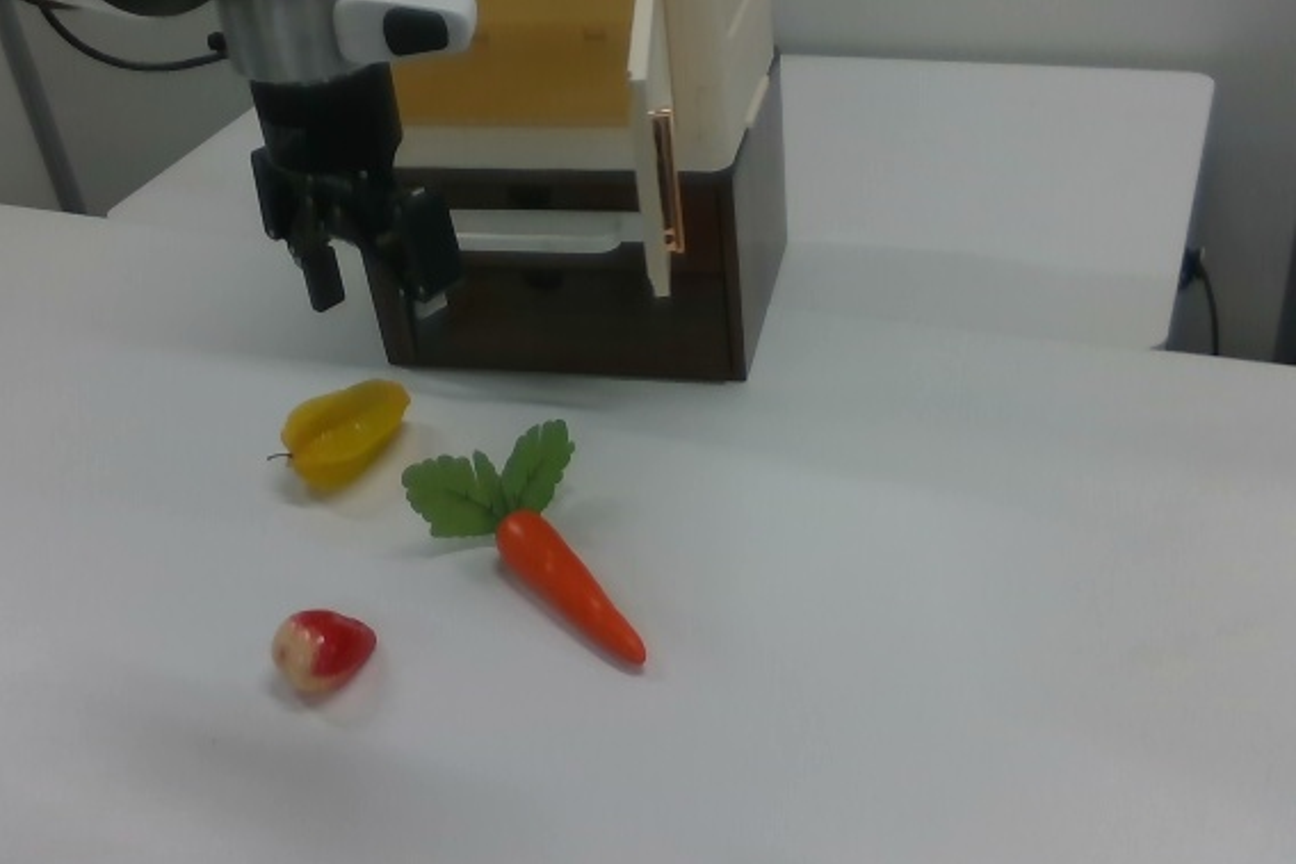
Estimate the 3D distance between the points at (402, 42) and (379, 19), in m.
0.016
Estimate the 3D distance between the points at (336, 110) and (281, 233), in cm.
13.6
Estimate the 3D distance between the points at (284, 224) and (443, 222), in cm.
13.5
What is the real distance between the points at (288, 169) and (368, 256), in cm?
6.4
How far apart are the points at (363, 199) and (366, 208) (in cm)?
0.5
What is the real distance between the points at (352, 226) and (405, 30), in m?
0.117
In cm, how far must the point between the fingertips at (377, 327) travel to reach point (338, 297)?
4.4
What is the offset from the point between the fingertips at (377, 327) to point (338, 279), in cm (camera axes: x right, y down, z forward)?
-2.7, -3.0, 2.5
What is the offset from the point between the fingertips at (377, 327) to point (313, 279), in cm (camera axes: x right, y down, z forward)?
-4.0, -2.9, 1.0
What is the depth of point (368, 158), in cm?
74.0
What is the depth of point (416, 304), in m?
0.774
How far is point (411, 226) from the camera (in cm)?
73.2
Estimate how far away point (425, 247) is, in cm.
74.1
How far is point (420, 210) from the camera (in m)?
0.735
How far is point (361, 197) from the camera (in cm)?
75.4
